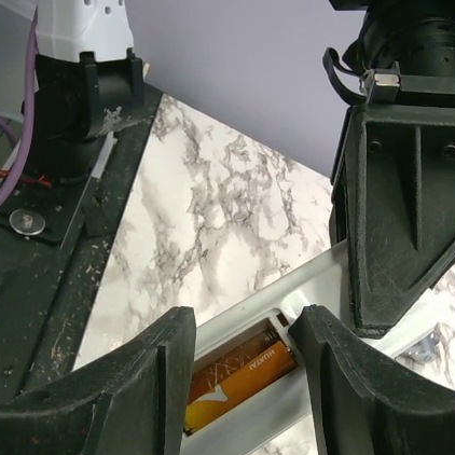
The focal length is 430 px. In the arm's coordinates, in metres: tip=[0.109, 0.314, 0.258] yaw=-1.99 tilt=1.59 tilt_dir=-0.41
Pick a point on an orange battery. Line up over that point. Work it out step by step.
Orange battery: pixel (274, 361)
Going straight down, the gripper lands at: (237, 327)
Gap right in the image ≈ 0.012 m
Gap up in the image ≈ -0.012 m
Image right, in the arm's axes = (cos(yaw), sin(yaw)) = (cos(-1.99), sin(-1.99)) = (-0.407, -0.913)
Image up, in the arm's axes = (-sin(yaw), cos(yaw)) = (0.913, -0.407)
Move = gap right × image right + gap up × image up = 0.012 × (-0.407, -0.913) + (-0.012) × (0.913, -0.407) = (-0.016, -0.006) m
Goal = tip + move = (0.109, 0.314) + (-0.016, -0.006) = (0.093, 0.308) m
Length of the move = √((-0.016)² + (-0.006)²) = 0.017 m
Already lined up (within 0.02 m)? 0.017 < 0.02, so yes
